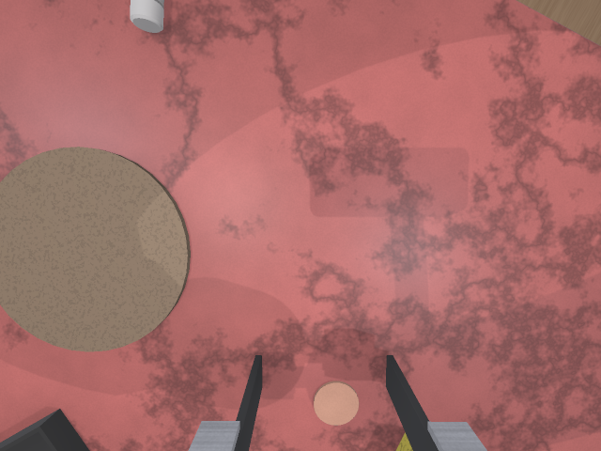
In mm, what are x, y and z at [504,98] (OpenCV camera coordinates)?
(99, -62, 141)

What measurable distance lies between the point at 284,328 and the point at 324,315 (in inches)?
0.87

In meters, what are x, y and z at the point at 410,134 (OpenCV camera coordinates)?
(0.054, -0.044, 0.143)

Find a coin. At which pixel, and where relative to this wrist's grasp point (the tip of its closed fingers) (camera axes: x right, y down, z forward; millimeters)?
[335, 403], offset (6, 18, 2)

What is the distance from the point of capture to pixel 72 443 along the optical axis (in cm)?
15.3

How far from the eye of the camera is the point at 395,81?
141mm

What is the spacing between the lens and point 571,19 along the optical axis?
0.917 metres

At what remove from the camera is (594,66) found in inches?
5.51

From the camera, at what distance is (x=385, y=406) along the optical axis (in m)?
0.156

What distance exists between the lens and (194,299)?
0.151 metres

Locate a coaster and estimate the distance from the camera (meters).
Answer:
(89,249), 0.144 meters

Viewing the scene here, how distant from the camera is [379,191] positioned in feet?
0.477

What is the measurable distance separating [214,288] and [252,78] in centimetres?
10.6

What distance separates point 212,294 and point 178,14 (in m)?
0.136

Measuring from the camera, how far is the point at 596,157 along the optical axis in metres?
0.144

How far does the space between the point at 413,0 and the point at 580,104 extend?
0.095 metres
